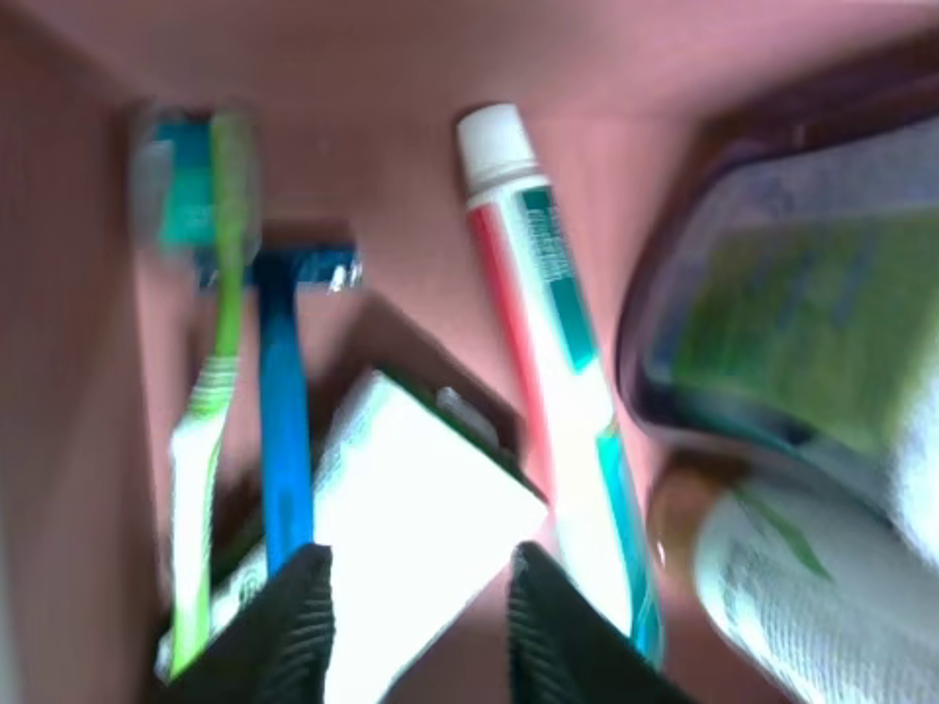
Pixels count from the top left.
**From the wrist camera view, is the bottle @ x=861, y=628 on the gripper's left side? Return JSON.**
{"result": false}

**Along the approach axis only, how far from the fingertips to the bottle @ x=861, y=628 (centimeters)? Return JSON.**
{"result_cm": 1}

